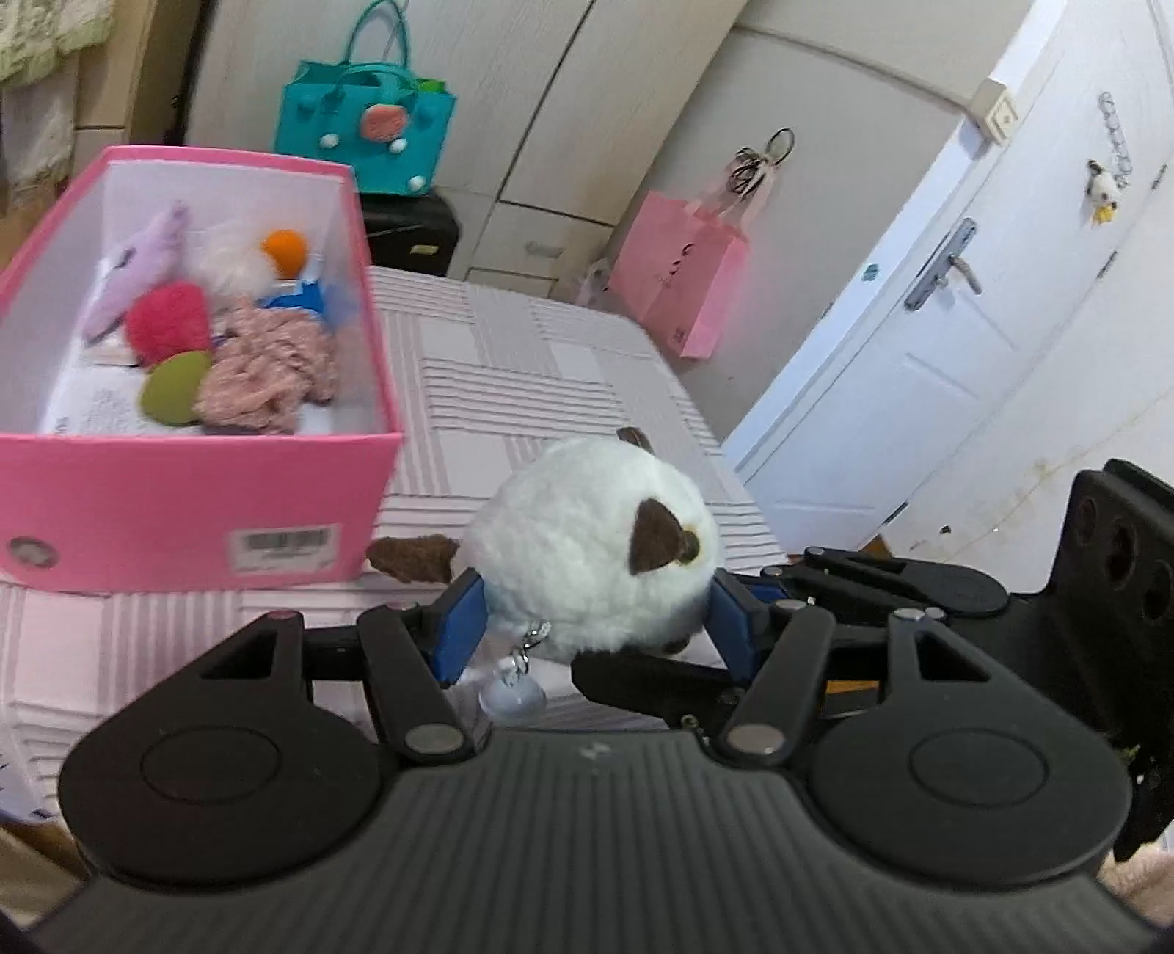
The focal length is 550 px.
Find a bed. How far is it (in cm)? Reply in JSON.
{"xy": [514, 382], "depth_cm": 44.4}
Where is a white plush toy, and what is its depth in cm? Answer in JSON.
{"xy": [588, 544], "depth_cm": 13.8}
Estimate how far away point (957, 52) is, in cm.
57.2
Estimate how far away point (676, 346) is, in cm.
105.0
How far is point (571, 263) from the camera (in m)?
1.38
